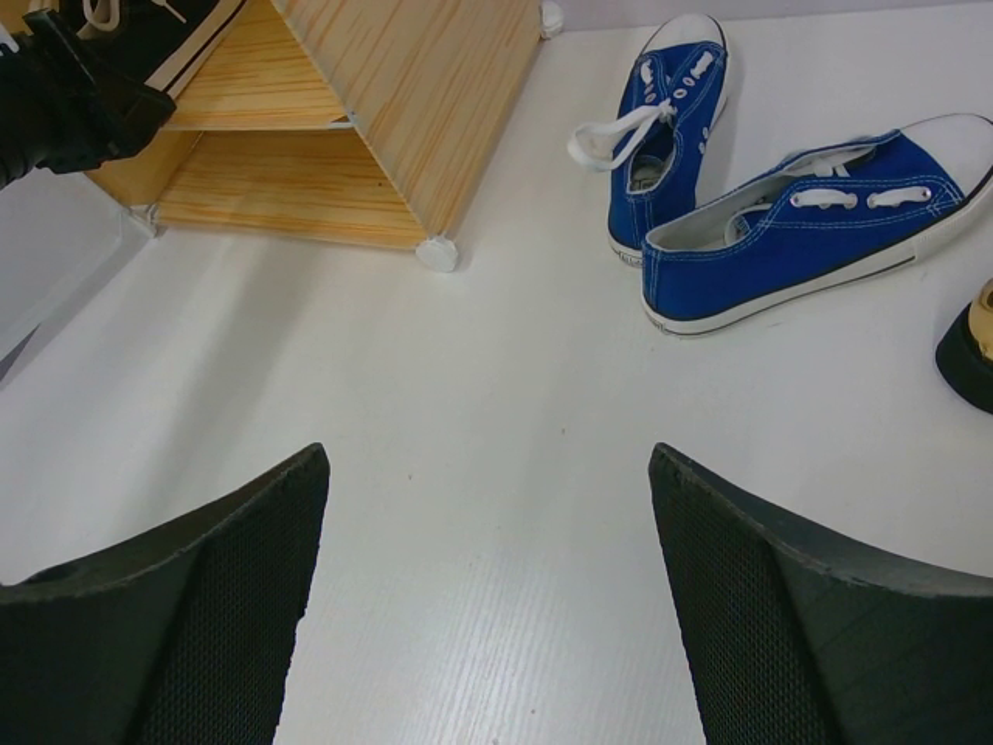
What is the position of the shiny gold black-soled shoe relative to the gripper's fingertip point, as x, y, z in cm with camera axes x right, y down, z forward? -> (27.0, -3.1, 19.3)
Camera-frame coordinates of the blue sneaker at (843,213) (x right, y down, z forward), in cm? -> (22.4, -10.4, 38.6)
